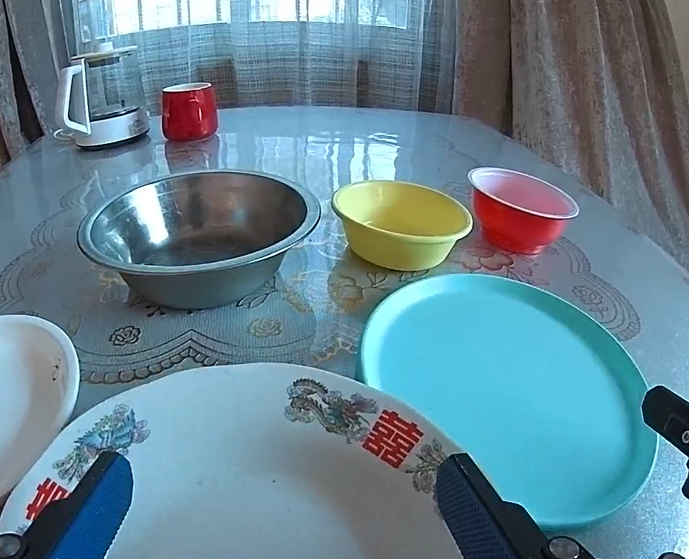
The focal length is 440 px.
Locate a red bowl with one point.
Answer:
[521,209]

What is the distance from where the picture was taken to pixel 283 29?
0.998 metres

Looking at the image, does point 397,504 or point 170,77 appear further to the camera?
point 170,77

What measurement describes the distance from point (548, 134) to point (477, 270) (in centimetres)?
78.2

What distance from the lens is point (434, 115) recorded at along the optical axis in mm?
914

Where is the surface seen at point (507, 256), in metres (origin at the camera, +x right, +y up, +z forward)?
(0.155, 0.024, 0.393)

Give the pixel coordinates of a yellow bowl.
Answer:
(399, 222)

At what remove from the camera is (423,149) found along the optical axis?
2.160 ft

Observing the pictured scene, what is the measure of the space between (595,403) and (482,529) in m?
0.210

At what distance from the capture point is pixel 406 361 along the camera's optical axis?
0.257 meters

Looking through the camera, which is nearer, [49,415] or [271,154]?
[49,415]

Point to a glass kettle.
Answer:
(98, 101)

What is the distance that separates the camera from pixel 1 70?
0.723m

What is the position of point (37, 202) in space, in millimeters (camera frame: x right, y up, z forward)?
(-375, 110, 441)

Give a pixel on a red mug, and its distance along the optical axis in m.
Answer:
[186, 113], 0.596 m

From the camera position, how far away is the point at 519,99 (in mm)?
1002

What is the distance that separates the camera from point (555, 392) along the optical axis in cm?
24.8

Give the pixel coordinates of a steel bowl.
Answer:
(198,236)

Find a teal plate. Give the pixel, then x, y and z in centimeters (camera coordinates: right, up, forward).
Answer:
(499, 393), at (9.5, -6.5, 24.4)

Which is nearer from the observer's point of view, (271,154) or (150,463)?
(150,463)

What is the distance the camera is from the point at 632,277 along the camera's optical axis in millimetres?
399

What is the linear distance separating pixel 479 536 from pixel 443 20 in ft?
4.043

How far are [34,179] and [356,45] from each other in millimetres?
891
